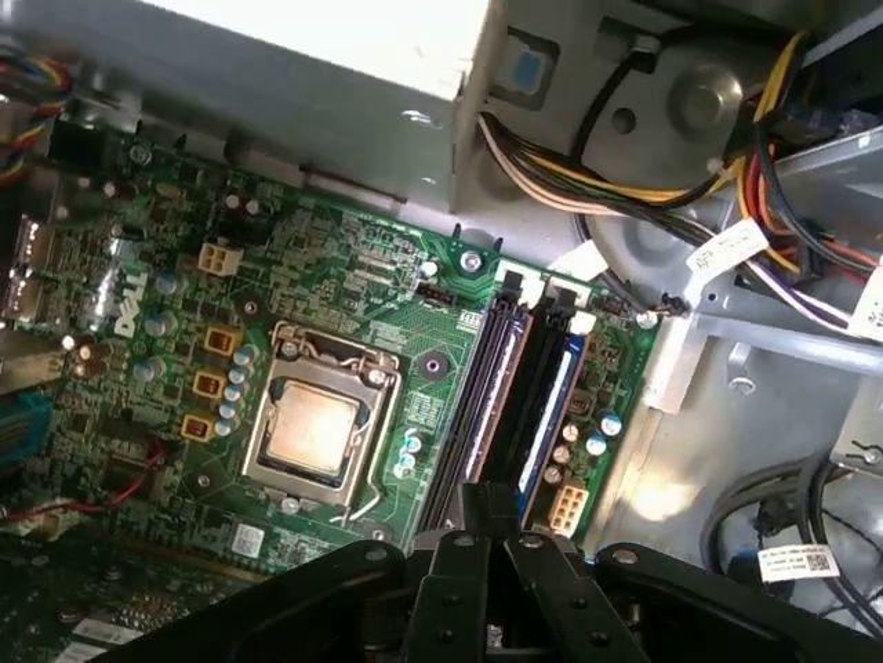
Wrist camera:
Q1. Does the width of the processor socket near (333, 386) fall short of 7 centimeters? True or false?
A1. true

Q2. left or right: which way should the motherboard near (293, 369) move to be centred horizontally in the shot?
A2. right

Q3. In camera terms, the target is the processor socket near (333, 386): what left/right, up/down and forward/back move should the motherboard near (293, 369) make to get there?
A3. 1.6 centimeters to the right, 0.6 centimeters down, 0.0 centimeters back

